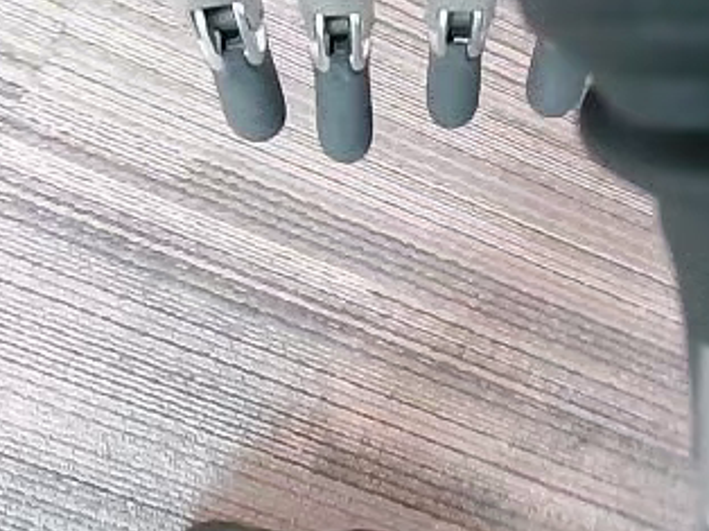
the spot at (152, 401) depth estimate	395mm
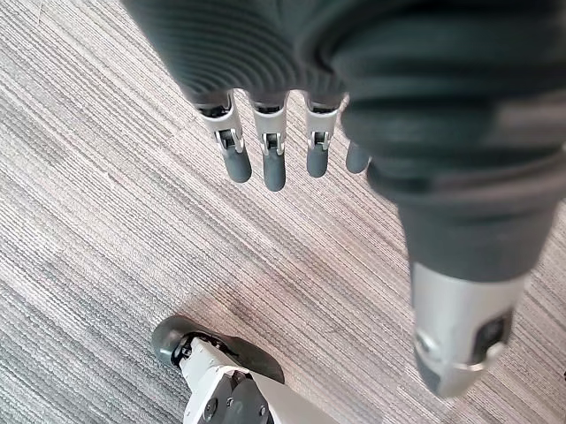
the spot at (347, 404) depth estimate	402mm
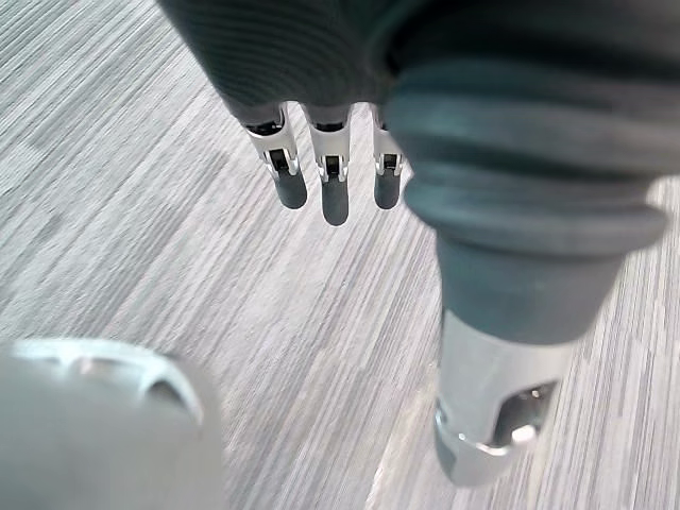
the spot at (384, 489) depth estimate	579mm
